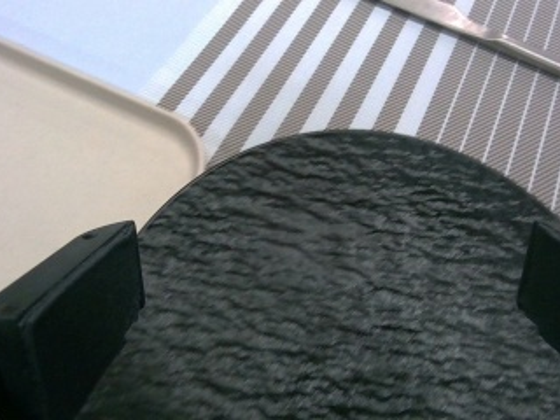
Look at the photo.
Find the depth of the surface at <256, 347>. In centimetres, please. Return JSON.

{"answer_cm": 14.4}

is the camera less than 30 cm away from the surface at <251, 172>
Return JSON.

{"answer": true}

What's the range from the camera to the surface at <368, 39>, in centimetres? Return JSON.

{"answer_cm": 23.2}

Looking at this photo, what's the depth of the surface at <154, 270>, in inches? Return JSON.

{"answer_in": 6.1}

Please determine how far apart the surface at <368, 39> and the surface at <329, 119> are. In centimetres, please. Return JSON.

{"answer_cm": 6.7}

